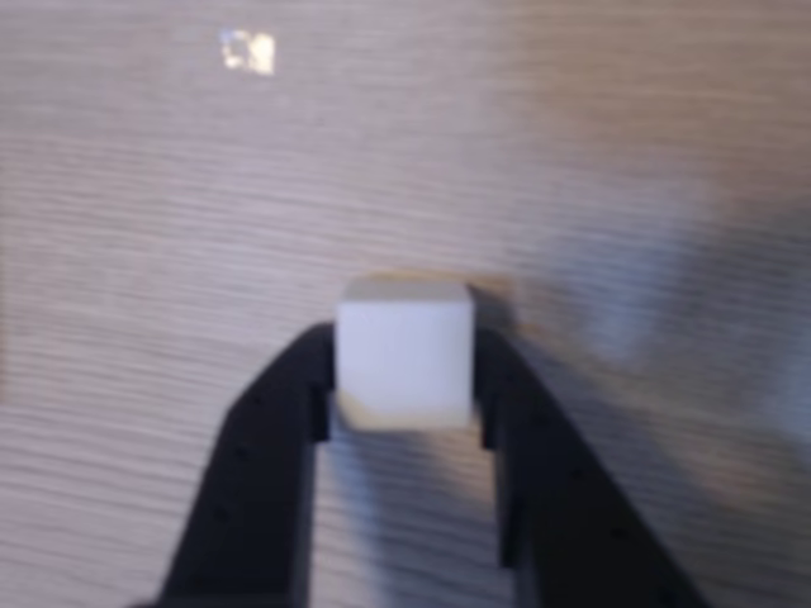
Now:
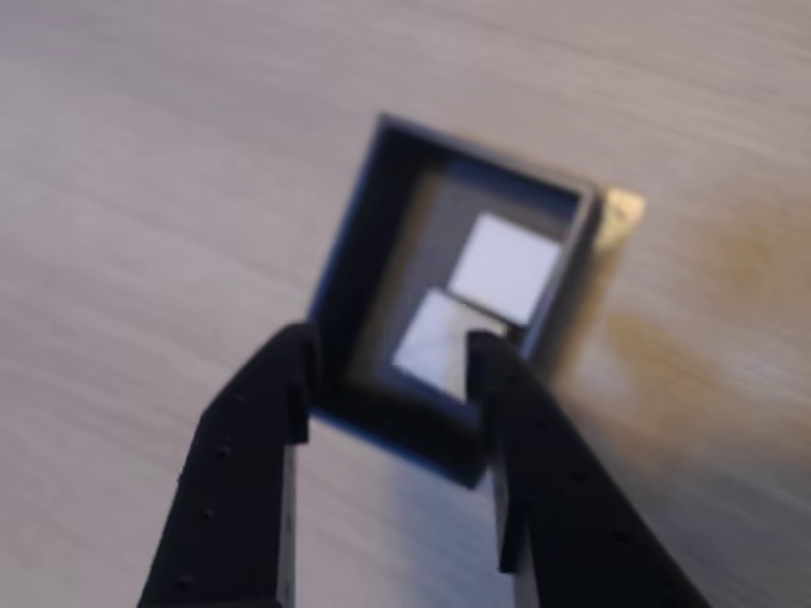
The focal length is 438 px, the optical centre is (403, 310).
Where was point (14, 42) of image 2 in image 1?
out of view
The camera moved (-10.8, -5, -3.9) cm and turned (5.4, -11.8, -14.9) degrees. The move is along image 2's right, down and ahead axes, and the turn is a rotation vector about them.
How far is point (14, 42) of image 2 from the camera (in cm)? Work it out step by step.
In image 1: out of view, so can't triangulate
Depth ≈ 15.6 cm
